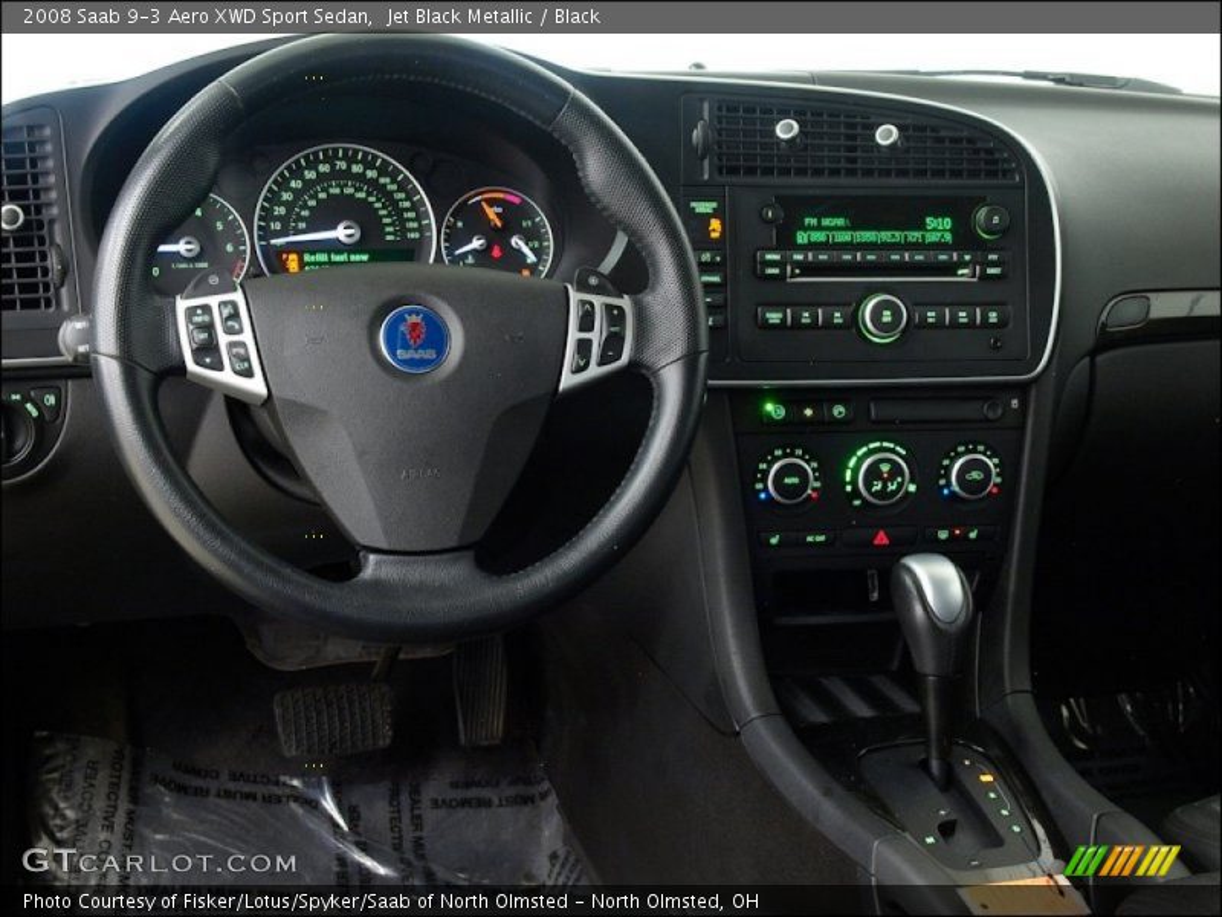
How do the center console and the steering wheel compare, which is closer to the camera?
It looks like the steering wheel is nearer.
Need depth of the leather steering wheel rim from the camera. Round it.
Maybe 4 feet.
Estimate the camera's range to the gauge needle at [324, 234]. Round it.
Depth: 4 feet.
